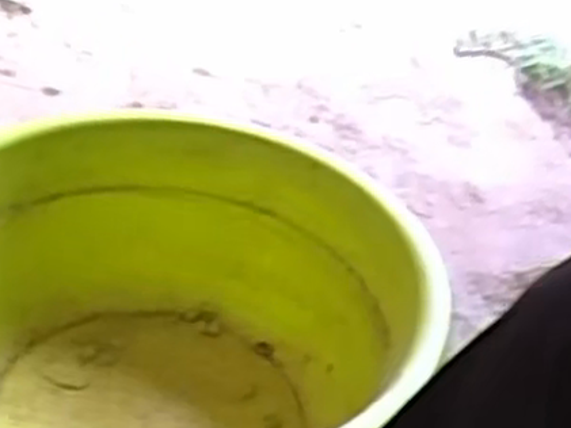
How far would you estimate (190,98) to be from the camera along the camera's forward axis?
143.1 centimetres

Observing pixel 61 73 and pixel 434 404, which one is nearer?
pixel 434 404

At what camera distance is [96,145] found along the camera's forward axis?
938 millimetres

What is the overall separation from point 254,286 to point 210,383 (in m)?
0.116

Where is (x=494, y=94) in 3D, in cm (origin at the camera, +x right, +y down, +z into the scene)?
(29.5, -17.0, 145.7)

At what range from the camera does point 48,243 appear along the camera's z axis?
950 mm

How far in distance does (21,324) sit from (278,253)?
25.4 cm

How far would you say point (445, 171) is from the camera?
4.192 feet

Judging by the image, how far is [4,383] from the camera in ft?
2.996

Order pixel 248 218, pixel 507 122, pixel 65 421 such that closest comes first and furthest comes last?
pixel 65 421 → pixel 248 218 → pixel 507 122

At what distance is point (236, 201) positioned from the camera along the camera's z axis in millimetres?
969

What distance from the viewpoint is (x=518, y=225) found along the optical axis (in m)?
1.212

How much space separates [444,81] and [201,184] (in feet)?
1.946

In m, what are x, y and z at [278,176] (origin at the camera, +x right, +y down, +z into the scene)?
(-0.007, -0.035, 0.963)

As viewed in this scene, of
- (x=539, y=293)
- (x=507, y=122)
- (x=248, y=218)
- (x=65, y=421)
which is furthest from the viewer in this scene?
(x=507, y=122)

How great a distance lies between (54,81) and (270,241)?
0.600m

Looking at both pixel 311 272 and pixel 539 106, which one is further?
pixel 539 106

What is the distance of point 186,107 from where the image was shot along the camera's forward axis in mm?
1446

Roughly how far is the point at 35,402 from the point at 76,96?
639 millimetres

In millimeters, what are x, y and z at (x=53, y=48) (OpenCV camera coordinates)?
(-321, -230, 1397)

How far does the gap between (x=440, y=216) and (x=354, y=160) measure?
0.157 m

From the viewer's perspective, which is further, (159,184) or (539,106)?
(539,106)

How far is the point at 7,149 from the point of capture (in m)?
0.894
